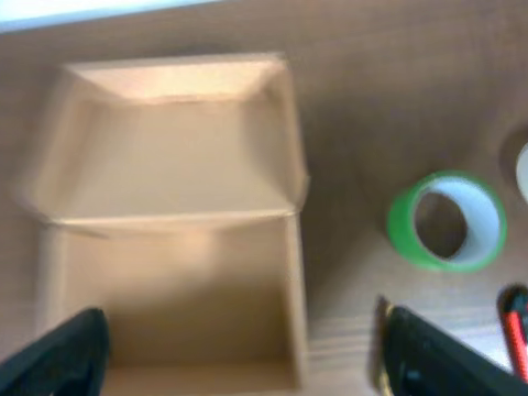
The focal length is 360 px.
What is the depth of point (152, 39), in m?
0.418
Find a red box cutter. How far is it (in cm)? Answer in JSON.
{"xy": [527, 304], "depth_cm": 34.4}
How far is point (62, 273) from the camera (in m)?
0.290
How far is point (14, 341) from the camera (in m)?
0.362
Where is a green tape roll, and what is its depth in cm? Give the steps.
Position in the image: (451, 183)
Opposite edges: (447, 172), (447, 270)
Apparent size = 270 - 172 = 98 px
True size ≈ 8.8 cm
Depth = focal length · true size / apparent size = 360 · 8.8 / 98 = 32.3 cm
